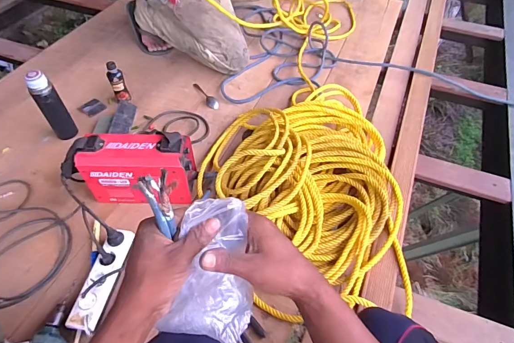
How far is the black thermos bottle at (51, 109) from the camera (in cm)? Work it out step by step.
Opposite edges: (30, 71), (72, 138)
True size ≈ 23.9 cm
Size in the image = √((72 - 30)² + (138 - 71)²) = 79 px
Focal length ≈ 350 px
Distance = focal length × true size / size in the image = 350 × 23.9 / 79 = 105.9 cm
